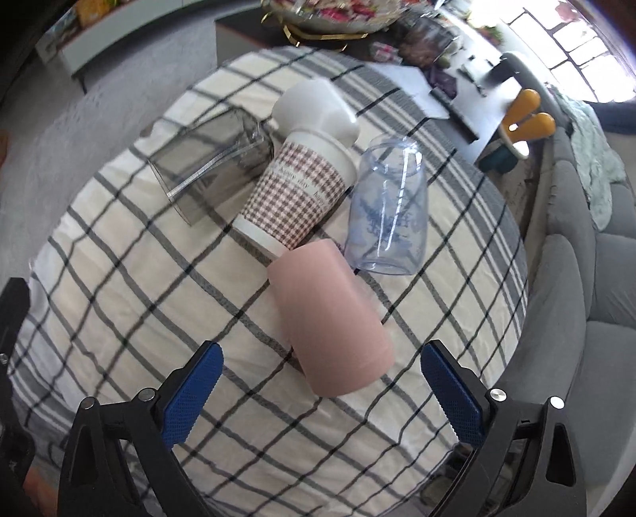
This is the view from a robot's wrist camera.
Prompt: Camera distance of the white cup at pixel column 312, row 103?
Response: Approximately 166 mm

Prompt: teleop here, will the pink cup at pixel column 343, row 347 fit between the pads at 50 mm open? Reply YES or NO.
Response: NO

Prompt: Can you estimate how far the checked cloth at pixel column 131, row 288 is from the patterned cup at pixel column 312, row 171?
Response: Approximately 192 mm

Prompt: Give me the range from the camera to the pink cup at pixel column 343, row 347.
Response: Approximately 158 mm

